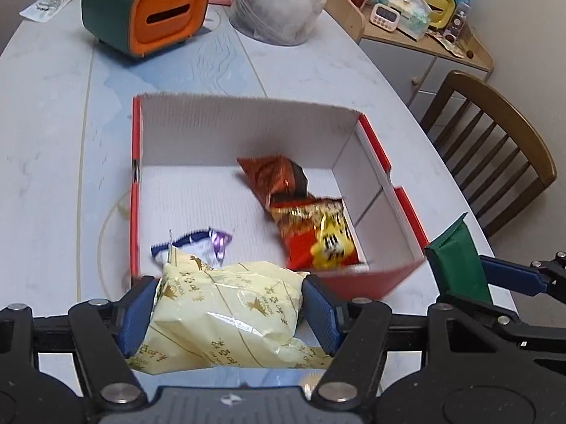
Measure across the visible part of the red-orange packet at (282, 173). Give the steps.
Actual size ≈ 7.0 cm
Endpoints: (248, 186), (301, 167)
Apparent size = sqrt((301 - 248)^2 + (186 - 167)^2) = 56 px
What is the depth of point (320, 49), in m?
0.760
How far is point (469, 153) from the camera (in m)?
0.981
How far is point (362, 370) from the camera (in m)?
0.067
